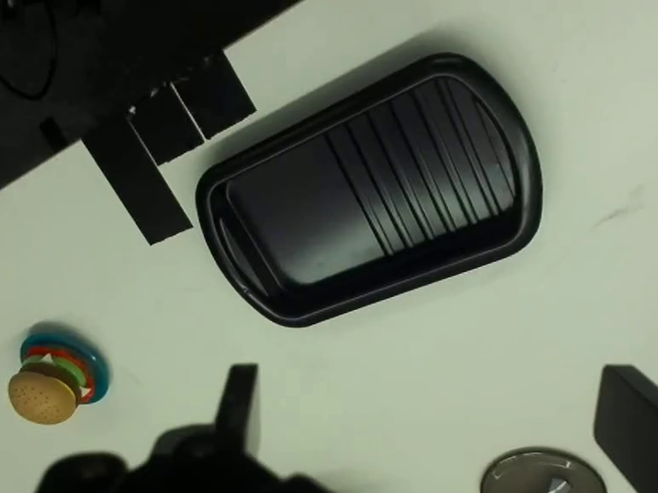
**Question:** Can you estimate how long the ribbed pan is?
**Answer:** ~25.9 centimetres.

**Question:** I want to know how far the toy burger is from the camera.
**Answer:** ~63.2 centimetres.

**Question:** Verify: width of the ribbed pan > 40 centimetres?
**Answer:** No.

